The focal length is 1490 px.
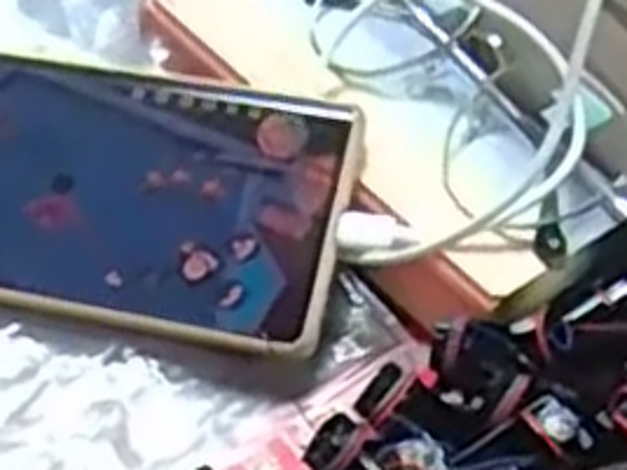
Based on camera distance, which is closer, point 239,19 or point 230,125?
point 230,125

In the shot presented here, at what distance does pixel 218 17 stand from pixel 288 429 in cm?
14.5

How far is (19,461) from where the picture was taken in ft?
1.295

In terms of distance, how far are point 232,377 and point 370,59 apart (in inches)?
4.12

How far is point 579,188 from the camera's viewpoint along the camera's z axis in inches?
16.29

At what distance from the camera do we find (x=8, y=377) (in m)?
0.414

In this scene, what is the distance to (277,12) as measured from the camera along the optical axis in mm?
474

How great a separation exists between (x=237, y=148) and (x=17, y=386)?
92 millimetres

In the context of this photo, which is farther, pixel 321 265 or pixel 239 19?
pixel 239 19

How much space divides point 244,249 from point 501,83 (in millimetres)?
90

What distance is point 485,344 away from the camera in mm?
393

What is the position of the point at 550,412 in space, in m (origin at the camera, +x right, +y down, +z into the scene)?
(0.056, 0.042, 0.359)

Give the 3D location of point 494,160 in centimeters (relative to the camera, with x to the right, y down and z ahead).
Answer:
(5.1, -2.1, 43.7)

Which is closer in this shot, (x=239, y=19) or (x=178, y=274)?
(x=178, y=274)

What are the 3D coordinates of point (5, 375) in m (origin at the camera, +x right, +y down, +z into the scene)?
(-0.087, 0.040, 0.414)

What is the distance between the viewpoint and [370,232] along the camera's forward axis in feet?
1.363

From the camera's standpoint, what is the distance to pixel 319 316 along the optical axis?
1.343 feet

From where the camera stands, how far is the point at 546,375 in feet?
1.208

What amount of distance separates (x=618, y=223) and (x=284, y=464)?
0.370 ft

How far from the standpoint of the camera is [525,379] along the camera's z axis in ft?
1.210

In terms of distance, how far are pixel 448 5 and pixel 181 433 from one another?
0.150 metres
